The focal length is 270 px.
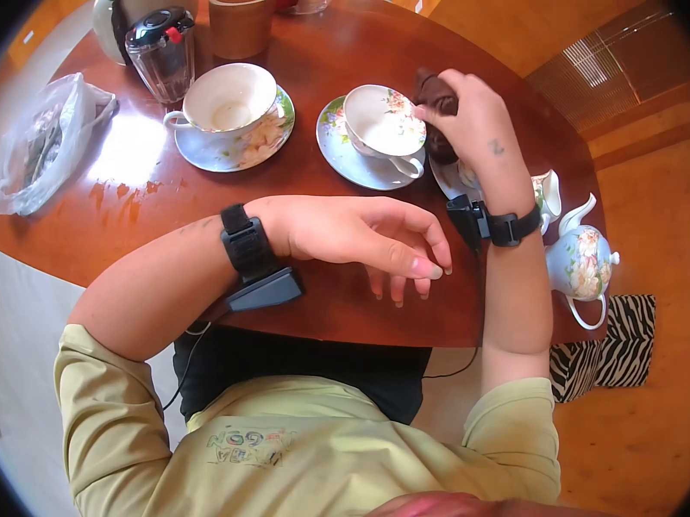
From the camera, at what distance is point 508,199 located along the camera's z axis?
21.1 centimetres

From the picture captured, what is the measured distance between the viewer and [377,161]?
0.320m

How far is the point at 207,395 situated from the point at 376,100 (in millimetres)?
530

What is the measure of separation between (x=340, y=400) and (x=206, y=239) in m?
0.291

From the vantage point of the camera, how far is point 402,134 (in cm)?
31.0

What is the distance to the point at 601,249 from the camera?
0.281m

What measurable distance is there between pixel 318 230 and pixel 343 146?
172 millimetres

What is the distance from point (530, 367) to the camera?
0.268 meters

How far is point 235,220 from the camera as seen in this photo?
0.201 metres

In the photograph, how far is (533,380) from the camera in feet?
0.766

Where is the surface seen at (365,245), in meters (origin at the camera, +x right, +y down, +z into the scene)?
(0.015, -0.009, 0.188)

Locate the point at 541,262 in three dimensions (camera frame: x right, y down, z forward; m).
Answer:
(0.222, 0.004, 0.240)

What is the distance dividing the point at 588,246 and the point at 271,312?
487mm

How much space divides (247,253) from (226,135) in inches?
6.81

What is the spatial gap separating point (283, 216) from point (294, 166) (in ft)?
0.438

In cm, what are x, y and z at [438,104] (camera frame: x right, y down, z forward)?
(10.1, -16.9, 24.0)

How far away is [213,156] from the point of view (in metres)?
0.268

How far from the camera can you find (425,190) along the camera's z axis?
0.336 m
